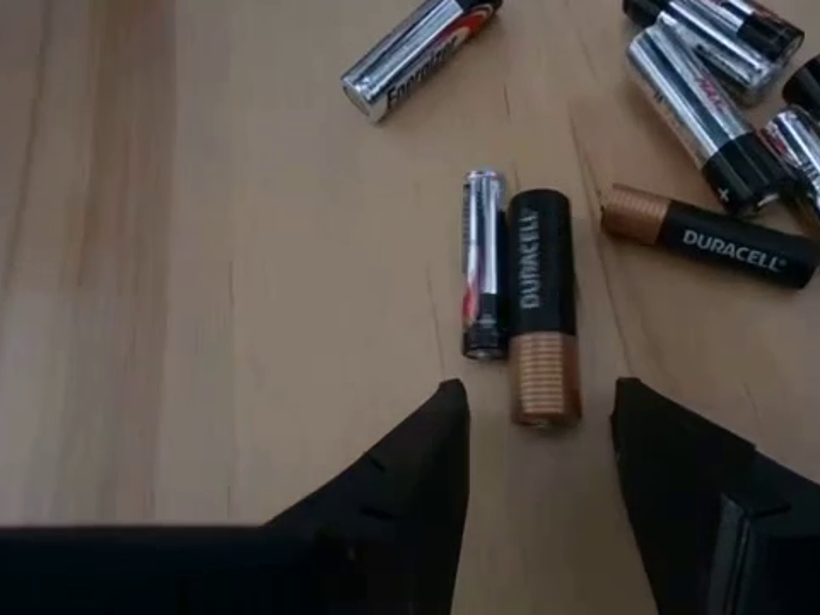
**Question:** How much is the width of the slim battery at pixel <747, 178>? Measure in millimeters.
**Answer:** 13

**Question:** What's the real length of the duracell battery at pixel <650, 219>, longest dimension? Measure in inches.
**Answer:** 1.7

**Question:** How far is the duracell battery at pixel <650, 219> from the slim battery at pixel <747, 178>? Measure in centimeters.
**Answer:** 2.1

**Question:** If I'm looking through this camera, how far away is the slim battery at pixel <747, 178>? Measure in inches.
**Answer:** 4.5

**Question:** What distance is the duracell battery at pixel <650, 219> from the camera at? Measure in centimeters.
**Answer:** 11.7

